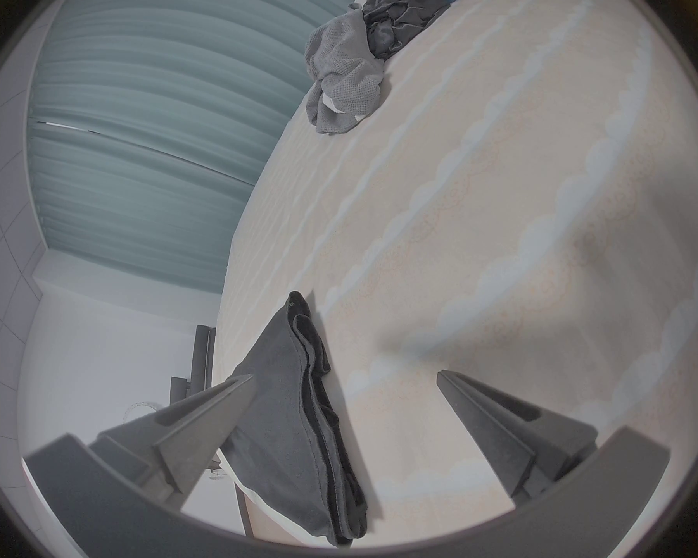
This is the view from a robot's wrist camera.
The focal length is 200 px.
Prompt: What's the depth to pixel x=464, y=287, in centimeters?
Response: Close to 9.8 cm.

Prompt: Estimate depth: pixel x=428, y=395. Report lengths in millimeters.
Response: Somewhere near 98 mm.

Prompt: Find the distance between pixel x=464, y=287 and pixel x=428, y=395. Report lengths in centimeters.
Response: roughly 6.2 cm

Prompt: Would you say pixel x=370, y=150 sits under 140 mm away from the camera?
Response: no

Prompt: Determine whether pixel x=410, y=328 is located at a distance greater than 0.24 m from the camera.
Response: no

